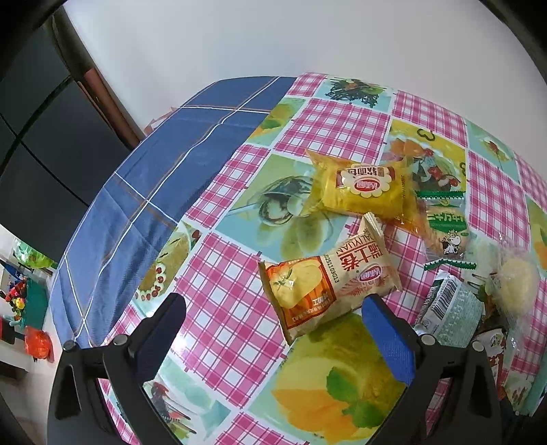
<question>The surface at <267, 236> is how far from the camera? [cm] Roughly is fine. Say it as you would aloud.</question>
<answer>Twenty centimetres</answer>
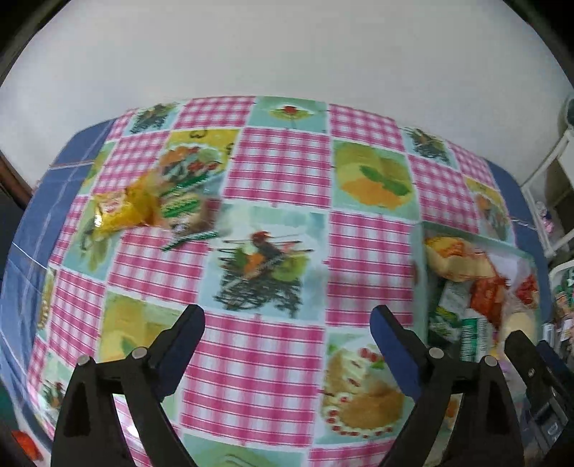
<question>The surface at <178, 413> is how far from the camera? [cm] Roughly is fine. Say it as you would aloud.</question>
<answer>Fifteen centimetres</answer>
